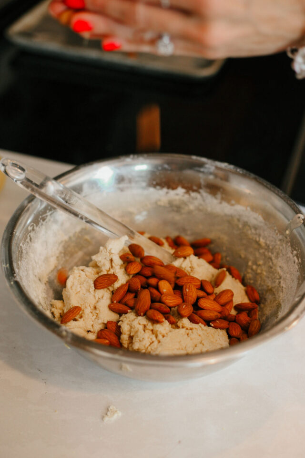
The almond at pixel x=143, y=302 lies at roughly 554 millimetres from the camera.
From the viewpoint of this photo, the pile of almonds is 576 millimetres away.
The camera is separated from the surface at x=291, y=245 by 572 millimetres.
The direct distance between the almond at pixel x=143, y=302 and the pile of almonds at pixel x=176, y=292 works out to 37 millimetres.
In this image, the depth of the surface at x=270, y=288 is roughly 588 millimetres.
